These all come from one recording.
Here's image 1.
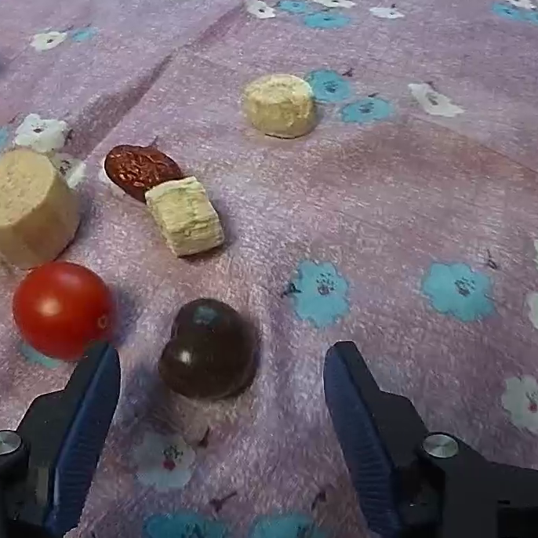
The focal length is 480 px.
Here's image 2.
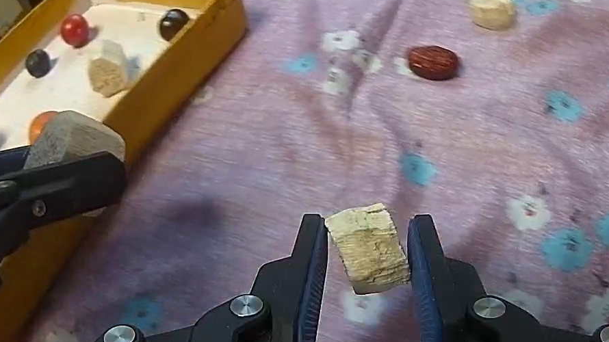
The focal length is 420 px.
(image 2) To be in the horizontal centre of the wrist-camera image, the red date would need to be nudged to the left.
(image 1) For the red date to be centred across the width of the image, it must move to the right.
